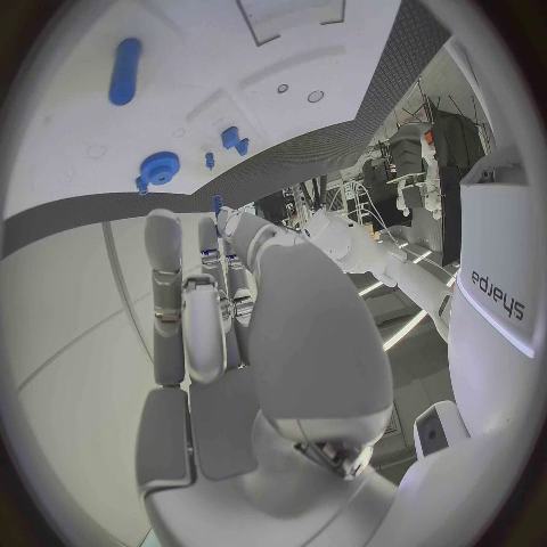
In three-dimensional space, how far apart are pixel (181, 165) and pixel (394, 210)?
I'd say 119.9 inches.
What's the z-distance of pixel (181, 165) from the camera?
I'd estimate 8.3 inches.
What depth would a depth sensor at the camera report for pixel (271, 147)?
Somewhere near 10.6 inches.
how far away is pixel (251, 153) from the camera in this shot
It's about 10.3 inches away.
